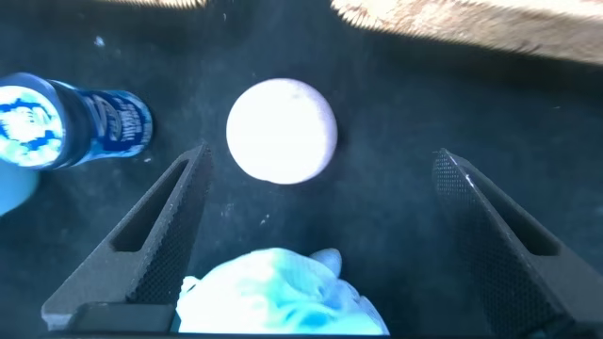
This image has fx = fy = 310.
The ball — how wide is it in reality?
0.066 m
